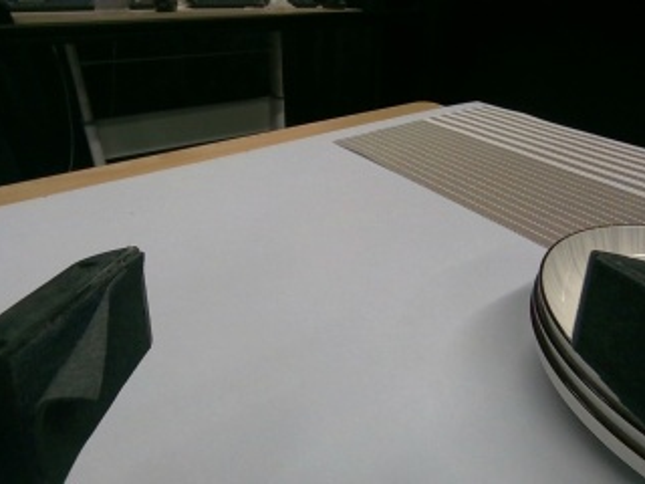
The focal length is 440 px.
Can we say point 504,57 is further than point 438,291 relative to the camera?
Yes

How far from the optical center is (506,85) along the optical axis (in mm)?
1070

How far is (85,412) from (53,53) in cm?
171.4

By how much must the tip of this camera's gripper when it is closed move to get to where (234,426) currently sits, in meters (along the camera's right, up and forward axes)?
(-0.048, -0.076, 0.083)

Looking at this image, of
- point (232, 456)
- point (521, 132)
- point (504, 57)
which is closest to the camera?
point (232, 456)

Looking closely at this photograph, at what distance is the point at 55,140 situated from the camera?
60.44 inches

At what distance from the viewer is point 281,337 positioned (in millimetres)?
246

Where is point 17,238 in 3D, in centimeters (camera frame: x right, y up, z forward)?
(-23.2, 0.2, 32.8)

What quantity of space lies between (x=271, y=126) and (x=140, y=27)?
2.850 feet

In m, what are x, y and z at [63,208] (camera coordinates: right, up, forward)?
(-0.222, 0.028, 0.371)

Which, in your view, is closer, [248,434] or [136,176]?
[248,434]

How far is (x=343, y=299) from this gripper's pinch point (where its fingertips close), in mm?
164

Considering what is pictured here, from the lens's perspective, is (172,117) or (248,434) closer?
(248,434)

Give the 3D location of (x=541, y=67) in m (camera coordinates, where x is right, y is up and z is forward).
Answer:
(0.486, 0.388, 0.973)

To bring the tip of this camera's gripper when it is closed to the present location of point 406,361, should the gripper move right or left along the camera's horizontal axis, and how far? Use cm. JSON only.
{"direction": "right", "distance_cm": 3.6}

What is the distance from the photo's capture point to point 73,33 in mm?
1001

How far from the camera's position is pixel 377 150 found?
491 millimetres

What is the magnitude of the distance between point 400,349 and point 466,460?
67 millimetres

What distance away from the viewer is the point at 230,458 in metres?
0.183

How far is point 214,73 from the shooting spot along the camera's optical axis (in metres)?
1.685

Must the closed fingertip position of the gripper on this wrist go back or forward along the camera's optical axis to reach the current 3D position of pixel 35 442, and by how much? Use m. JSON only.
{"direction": "back", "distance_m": 0.058}

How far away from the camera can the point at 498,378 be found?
22.4 cm

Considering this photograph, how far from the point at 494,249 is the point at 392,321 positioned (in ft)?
0.388

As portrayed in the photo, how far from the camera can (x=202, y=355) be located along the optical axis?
23.3cm

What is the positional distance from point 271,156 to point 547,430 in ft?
1.201

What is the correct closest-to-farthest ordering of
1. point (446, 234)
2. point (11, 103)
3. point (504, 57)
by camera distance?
point (446, 234) < point (504, 57) < point (11, 103)

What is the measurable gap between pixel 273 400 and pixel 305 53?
1.901 m
